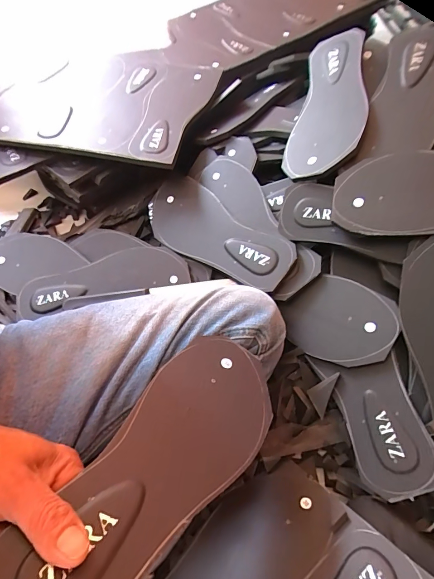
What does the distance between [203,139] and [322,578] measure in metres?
0.561

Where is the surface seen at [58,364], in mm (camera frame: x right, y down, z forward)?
(-161, 76, 344)

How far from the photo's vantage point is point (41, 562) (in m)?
0.186

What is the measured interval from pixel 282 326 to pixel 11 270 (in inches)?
16.38

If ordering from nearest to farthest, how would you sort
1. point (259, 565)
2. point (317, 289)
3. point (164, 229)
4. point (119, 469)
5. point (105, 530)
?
point (105, 530)
point (119, 469)
point (259, 565)
point (317, 289)
point (164, 229)

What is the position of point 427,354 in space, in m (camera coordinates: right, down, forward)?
(0.221, 0.068, 0.355)

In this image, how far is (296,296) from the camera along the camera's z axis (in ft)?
1.438

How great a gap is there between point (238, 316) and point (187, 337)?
0.191 feet

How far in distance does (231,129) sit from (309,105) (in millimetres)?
126

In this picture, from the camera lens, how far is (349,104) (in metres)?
0.420

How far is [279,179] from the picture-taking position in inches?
19.75

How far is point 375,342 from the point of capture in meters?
0.377

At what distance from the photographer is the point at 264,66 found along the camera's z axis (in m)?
0.609

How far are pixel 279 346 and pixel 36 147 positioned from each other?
470 mm

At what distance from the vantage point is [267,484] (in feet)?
1.202

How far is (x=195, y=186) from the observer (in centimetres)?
51.3

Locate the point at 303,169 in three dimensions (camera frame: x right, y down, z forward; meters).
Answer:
(0.112, -0.156, 0.439)

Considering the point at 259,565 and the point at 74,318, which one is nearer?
the point at 259,565

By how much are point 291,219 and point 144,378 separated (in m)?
0.270

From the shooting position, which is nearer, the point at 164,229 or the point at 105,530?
the point at 105,530

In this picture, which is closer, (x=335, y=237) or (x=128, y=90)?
(x=335, y=237)

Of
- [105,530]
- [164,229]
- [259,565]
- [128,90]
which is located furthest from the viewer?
[128,90]

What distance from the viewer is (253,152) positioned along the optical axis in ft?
1.709
